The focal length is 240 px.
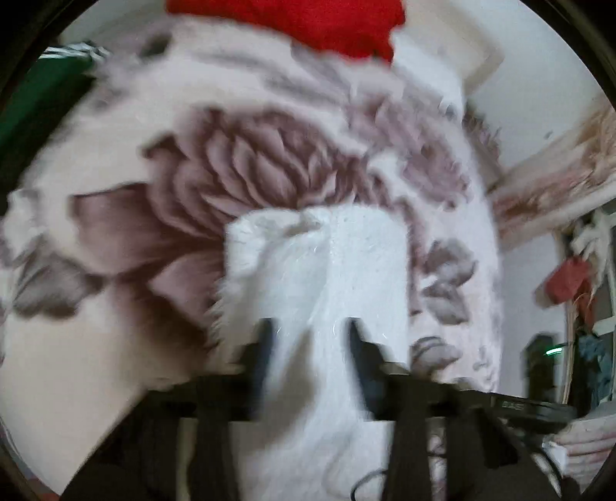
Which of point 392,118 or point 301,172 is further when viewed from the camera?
point 392,118

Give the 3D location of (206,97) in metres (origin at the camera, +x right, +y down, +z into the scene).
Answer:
(-0.160, -0.257, 0.281)

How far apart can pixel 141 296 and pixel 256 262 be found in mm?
121

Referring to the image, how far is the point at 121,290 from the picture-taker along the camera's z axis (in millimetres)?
175

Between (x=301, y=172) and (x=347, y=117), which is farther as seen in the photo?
(x=347, y=117)

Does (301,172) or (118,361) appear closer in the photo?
(118,361)

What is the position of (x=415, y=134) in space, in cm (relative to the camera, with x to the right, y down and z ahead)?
(28.1, -33.9, 52.0)

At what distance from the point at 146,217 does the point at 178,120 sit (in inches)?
6.14

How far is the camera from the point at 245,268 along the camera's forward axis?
220mm

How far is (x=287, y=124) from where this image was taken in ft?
1.097

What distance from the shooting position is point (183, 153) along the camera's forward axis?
0.243 m

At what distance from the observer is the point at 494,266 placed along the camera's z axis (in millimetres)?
529

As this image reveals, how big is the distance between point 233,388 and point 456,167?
2.543 ft

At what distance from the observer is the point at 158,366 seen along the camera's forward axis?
0.173 m

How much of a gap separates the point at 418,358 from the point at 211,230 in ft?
1.056

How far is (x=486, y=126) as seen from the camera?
104.8 centimetres

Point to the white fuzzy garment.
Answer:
[327,269]

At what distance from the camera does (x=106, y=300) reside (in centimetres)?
16.5
